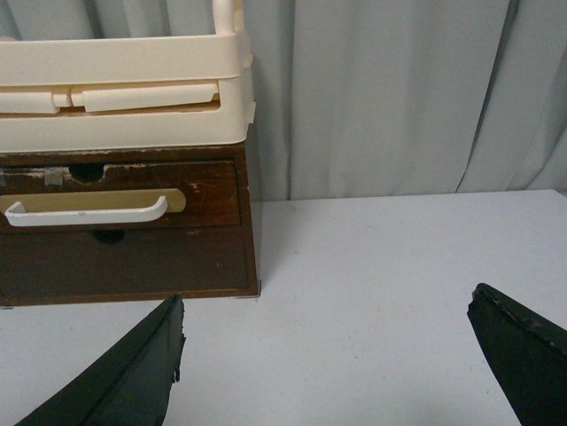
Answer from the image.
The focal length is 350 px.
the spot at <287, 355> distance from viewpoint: 39.7 cm.
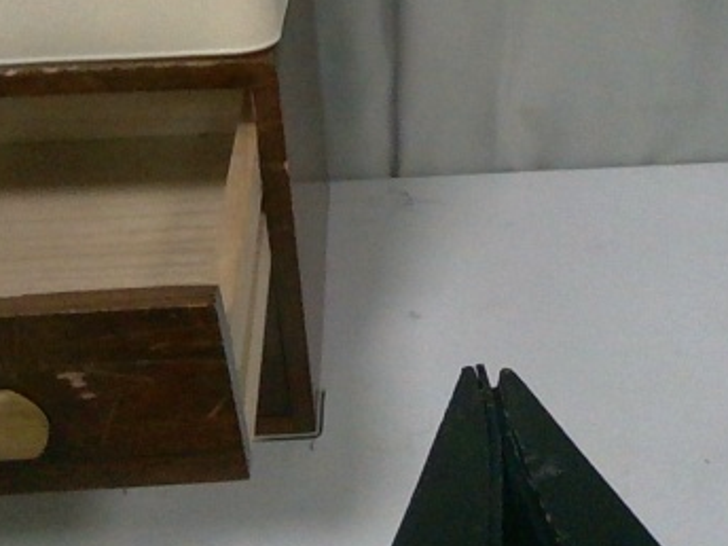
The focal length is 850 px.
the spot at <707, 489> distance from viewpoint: 42.9 cm.
